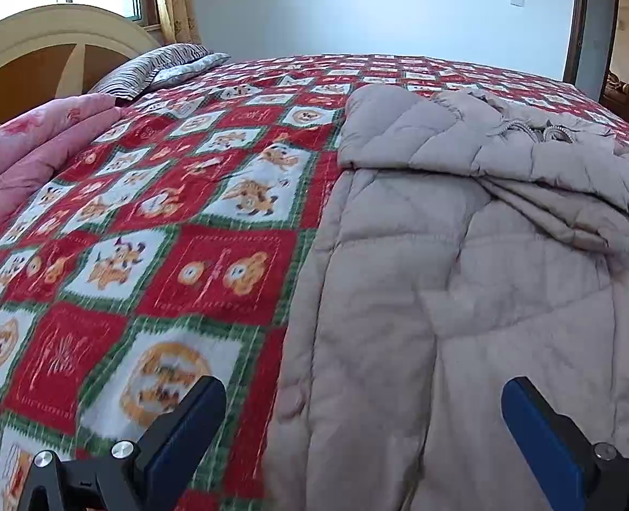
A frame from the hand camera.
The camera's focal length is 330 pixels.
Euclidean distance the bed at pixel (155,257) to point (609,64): 488.6 cm
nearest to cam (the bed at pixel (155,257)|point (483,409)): Point (483,409)
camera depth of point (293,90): 63.2 cm
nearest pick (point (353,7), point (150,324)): Point (150,324)
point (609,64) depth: 234.5 cm
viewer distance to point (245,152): 38.5 cm
